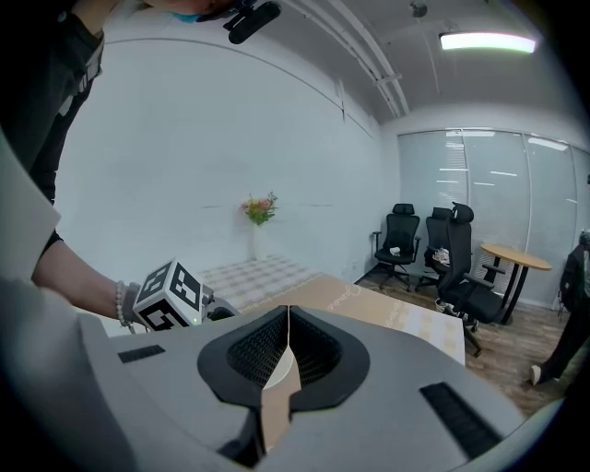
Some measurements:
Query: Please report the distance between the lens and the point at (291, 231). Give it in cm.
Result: ~93.7 centimetres
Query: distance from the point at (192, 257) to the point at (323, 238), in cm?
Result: ~93.5 centimetres
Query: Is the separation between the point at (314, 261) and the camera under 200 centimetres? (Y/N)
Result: Y
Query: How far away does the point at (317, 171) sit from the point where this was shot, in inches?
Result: ~39.9 inches
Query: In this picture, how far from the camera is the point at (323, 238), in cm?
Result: ~115.2 centimetres
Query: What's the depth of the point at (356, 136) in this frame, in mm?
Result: ~1329 millimetres
